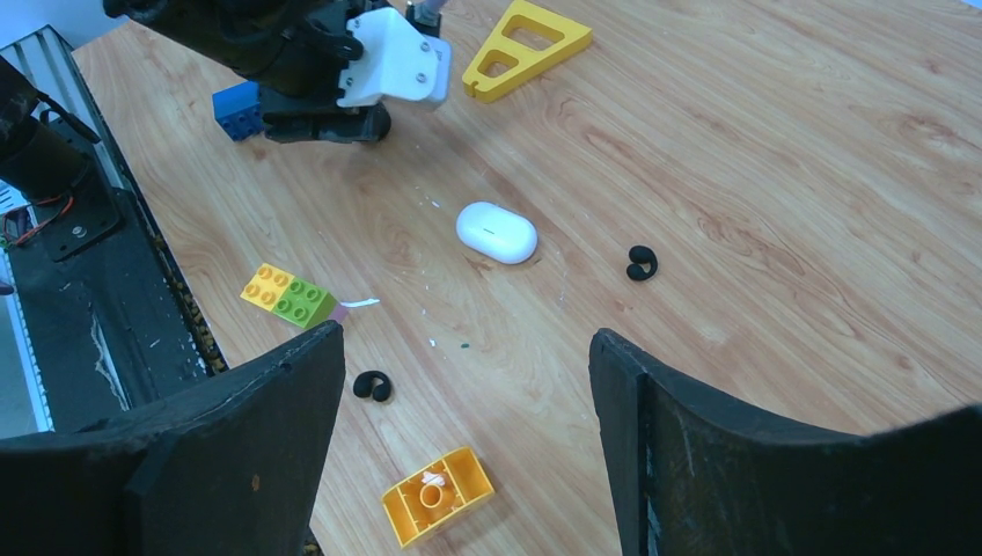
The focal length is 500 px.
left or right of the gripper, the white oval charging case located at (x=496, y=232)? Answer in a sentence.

In the photo, the white oval charging case is found to the right of the gripper.

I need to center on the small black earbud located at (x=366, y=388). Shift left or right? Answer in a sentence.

With the gripper as reference, the small black earbud located at (x=366, y=388) sits to the left.

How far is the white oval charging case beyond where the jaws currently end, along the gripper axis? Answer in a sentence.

The forward distance from the fingertips along the gripper's axis to the white oval charging case is 187mm.

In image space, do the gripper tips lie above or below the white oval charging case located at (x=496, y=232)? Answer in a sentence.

In the photo, the gripper tips are below the white oval charging case located at (x=496, y=232).

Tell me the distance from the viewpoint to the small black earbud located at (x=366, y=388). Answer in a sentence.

The depth at the small black earbud located at (x=366, y=388) is 353mm.

